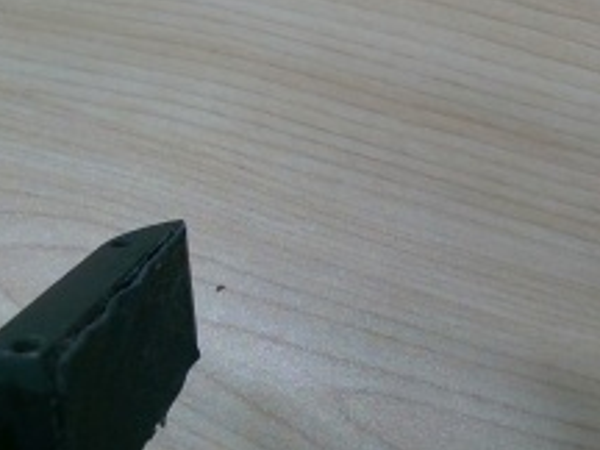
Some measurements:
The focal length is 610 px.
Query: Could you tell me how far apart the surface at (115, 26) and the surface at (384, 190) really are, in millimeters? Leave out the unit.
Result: 97
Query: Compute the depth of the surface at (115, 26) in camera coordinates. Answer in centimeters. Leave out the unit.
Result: 18.4
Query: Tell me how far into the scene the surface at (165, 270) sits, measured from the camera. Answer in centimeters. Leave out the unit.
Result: 8.9
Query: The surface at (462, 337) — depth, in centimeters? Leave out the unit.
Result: 12.4
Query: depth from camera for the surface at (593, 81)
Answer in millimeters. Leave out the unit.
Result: 153
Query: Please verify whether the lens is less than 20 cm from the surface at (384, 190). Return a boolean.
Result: True
